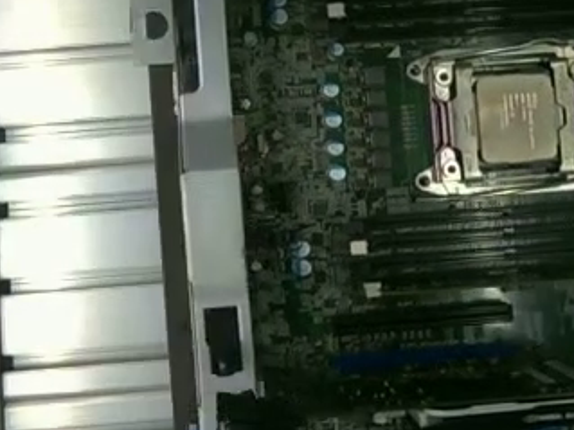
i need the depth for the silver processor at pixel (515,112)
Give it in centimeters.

36.6 centimetres

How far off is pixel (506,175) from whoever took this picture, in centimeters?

37.0 centimetres

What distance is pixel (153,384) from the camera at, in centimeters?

37.4 centimetres

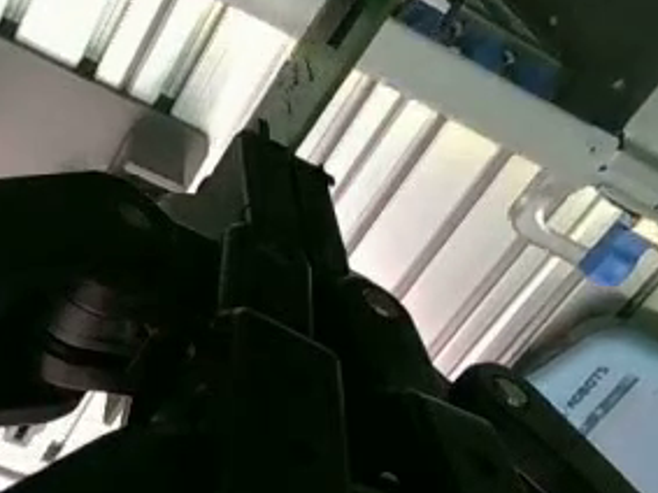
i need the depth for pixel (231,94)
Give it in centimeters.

43.2 centimetres

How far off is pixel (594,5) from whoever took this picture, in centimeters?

31.7 centimetres

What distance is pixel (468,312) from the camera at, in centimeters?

51.7 centimetres

